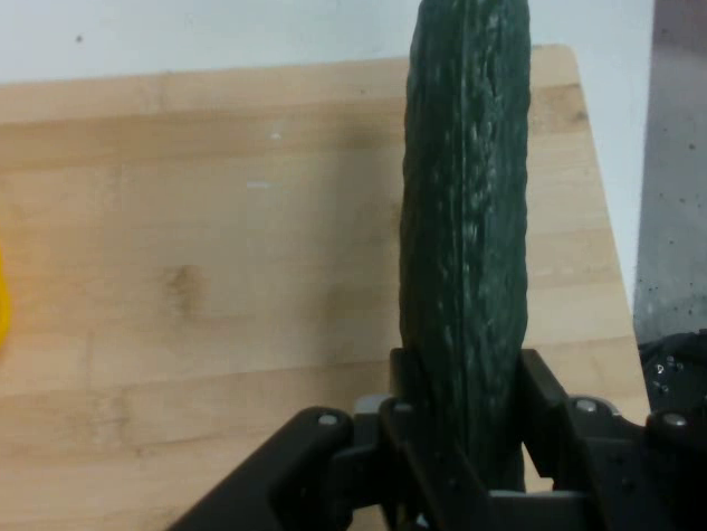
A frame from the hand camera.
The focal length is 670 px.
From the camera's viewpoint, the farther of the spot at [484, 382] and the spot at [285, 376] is the spot at [285, 376].
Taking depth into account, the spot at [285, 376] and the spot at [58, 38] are 19 cm apart.
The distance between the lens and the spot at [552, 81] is 32 cm.
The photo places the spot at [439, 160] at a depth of 16 cm.
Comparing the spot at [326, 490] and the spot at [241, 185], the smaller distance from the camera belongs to the spot at [326, 490].
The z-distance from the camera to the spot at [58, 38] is 32 cm.
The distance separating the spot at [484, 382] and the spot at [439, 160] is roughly 5 cm.
